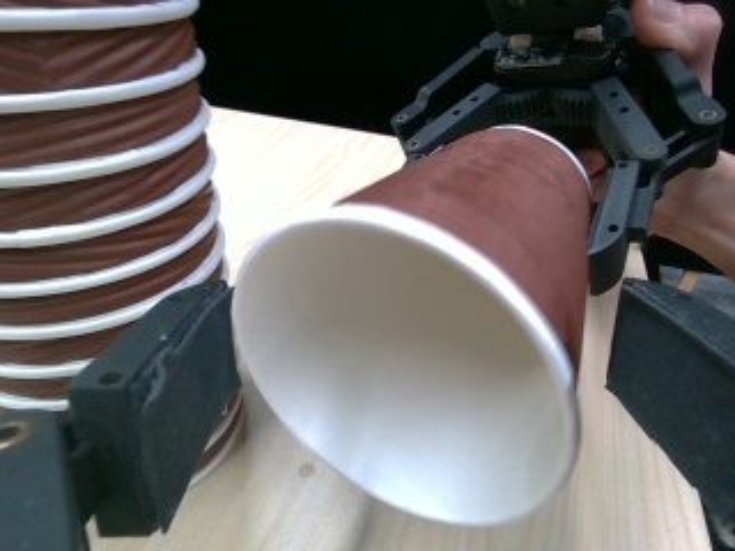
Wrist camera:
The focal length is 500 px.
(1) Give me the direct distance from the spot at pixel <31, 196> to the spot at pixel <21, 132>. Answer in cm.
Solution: 1.5
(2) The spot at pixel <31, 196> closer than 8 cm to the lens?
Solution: no
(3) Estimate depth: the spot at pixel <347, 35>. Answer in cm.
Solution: 68.6
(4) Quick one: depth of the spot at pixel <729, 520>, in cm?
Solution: 6.5
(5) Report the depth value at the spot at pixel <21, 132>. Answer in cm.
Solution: 10.6
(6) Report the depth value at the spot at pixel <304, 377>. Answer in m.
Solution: 0.118
